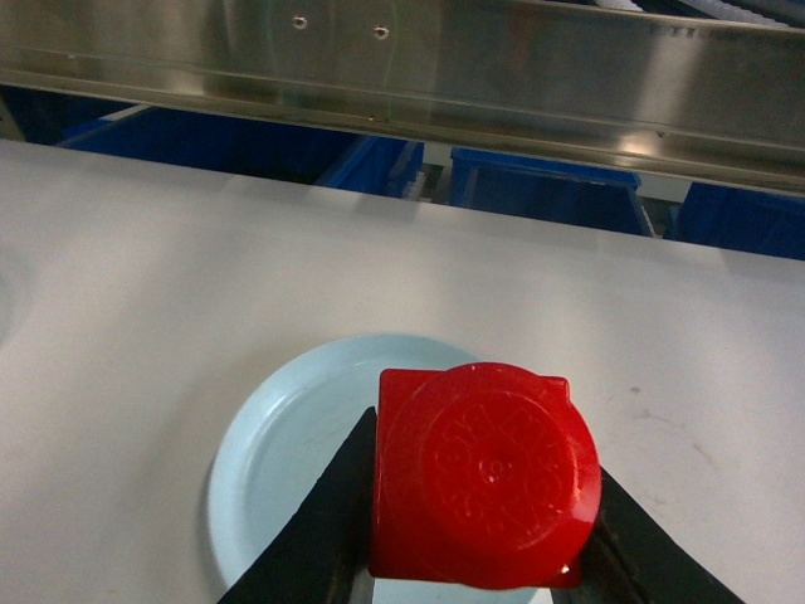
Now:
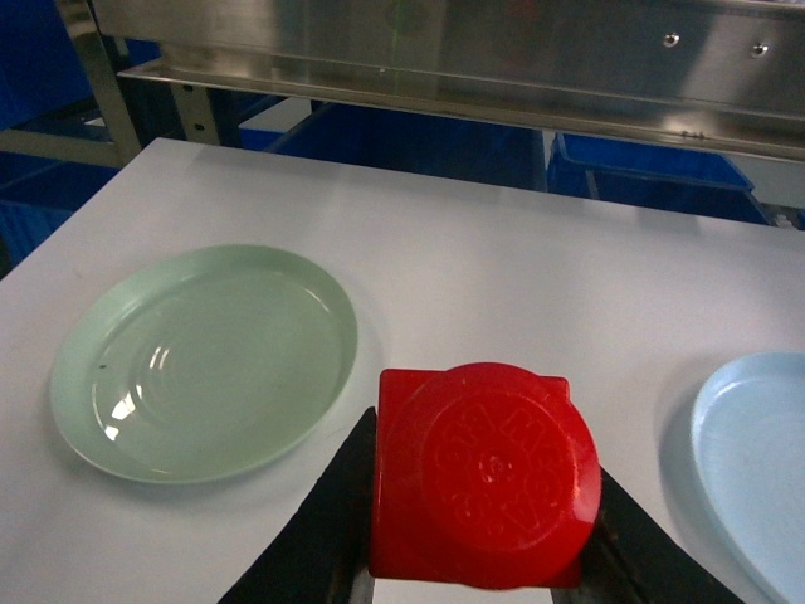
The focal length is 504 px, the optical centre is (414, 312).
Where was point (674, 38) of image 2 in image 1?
[299, 21]
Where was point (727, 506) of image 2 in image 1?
[247, 499]
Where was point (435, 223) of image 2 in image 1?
[141, 214]
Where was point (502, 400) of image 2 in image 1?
on the gripper
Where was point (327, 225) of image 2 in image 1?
[26, 216]
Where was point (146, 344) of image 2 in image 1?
out of view
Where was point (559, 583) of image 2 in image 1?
on the gripper
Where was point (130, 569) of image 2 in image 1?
out of view
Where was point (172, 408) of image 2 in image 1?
out of view
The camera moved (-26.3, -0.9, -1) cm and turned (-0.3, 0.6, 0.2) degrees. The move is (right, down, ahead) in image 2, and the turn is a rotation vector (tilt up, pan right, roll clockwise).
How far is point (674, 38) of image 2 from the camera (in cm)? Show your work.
Match in image 1: (299, 21)
Lens distortion: small
Corrected for the turn = (299, 21) rotated by (0.3, -0.6, -0.2) degrees = (292, 17)
Disparity in x = 292 − 674 = -382 px
Pixels from centre = 292 − 414 = -122 px
Depth = (focal length × move right − pixels from centre × move ahead) ÷ disparity = (504 × (-26.3) − (-122) × (-1)) ÷ (-382) = (-13255.2 − 122) ÷ (-382) = -13377.2 ÷ (-382) = 35.0 cm
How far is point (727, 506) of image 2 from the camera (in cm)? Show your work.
Match in image 1: (247, 499)
Lens distortion: small
Corrected for the turn = (247, 499) rotated by (0.3, -0.6, -0.2) degrees = (242, 497)
Disparity in x = 242 − 727 = -485 px
Pixels from centre = 242 − 414 = -172 px
Depth = (focal length × move right − pixels from centre × move ahead) ÷ disparity = (504 × (-26.3) − (-172) × (-1)) ÷ (-485) = (-13255.2 − 172) ÷ (-485) = -13427.2 ÷ (-485) = 27.7 cm
